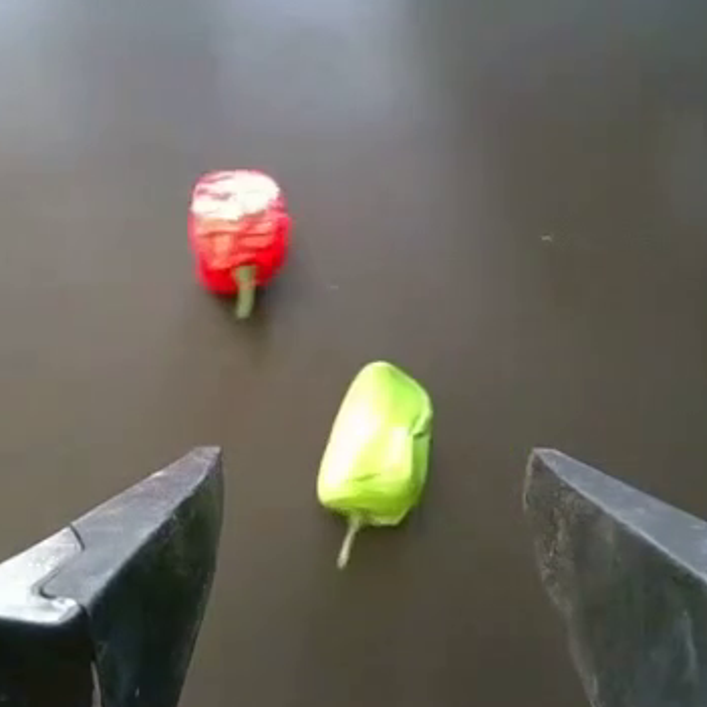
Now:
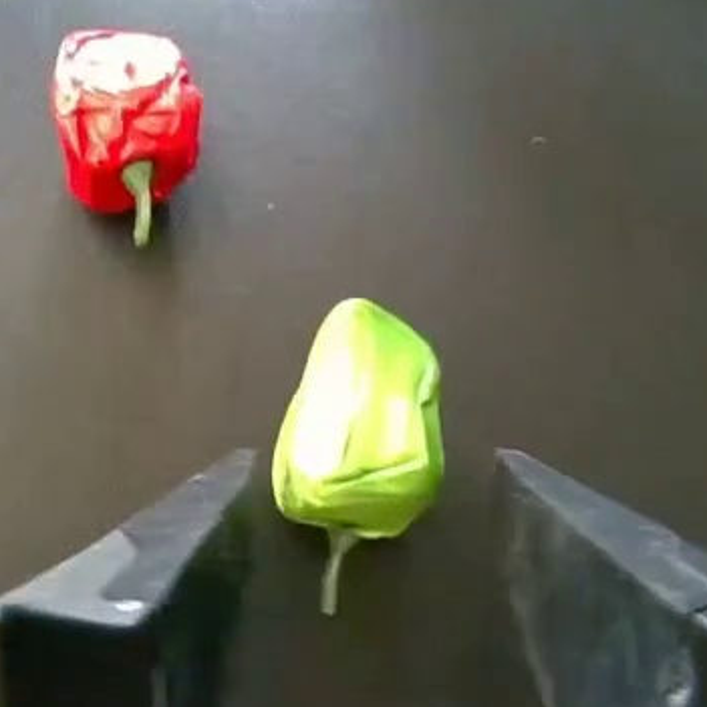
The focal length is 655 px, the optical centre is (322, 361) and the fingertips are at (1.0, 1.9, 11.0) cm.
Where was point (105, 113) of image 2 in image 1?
[226, 234]
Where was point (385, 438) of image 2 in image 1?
[386, 456]
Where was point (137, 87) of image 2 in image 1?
[247, 215]
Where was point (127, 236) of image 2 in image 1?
[235, 314]
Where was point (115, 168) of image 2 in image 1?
[230, 270]
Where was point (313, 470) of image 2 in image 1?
[333, 476]
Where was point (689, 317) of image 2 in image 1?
[670, 376]
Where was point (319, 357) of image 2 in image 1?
[349, 401]
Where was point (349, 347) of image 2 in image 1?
[370, 395]
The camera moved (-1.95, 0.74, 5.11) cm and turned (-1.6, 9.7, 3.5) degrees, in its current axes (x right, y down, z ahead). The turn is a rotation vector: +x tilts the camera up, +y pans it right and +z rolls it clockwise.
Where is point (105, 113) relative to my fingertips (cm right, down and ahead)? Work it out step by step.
Same point in image 1: (226, 234)
Lens distortion: small
Corrected for the turn = (226, 234) rotated by (1.6, -9.7, -3.5) degrees = (99, 219)
Shift in y = 219 - 113 = 106 px
Pixels from centre = 219 - 361 = -142 px
Depth = (focal length * move down - pixels from centre * move ahead) / shift = (655 * 0.74 - (-142) * 5.11) / 106 = (484.7 - (-725.62)) / 106 = 1210.32 / 106 = 11.4 cm
Right of the camera = (x - centre x) * depth / focal length = (105 - 322) * 11.4 / 655 = -3.8 cm
Down from the camera = (y - centre y) * depth / focal length = (113 - 361) * 11.4 / 655 = -4.3 cm
Offset = (right, down, depth) - fingertips = (-3.8, -4.3, 11.4) - (1.0, 1.9, 11.0) = (-4.8, -6.2, 0.4) cm
Is that point where the fingertips would close? no
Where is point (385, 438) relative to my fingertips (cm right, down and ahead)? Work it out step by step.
Same point in image 1: (386, 456)
Lens distortion: small
Corrected for the turn = (386, 456) rotated by (1.6, -9.7, -3.5) degrees = (280, 436)
Shift in x = 280 - 385 = -105 px
Pixels from centre = 280 - 322 = -42 px
Depth = (focal length * move right - pixels from centre * move ahead) / shift = (655 * (-1.95) - (-42) * 5.11) / (-105) = (-1277.25 - (-214.62)) / (-105) = -1062.63 / (-105) = 10.1 cm
Right of the camera = (x - centre x) * depth / focal length = (385 - 322) * 10.1 / 655 = 1.0 cm
Down from the camera = (y - centre y) * depth / focal length = (438 - 361) * 10.1 / 655 = 1.2 cm
Offset = (right, down, depth) - fingertips = (1.0, 1.2, 10.1) - (1.0, 1.9, 11.0) = (0.0, -0.7, -0.9) cm
Is that point where the fingertips would close? yes
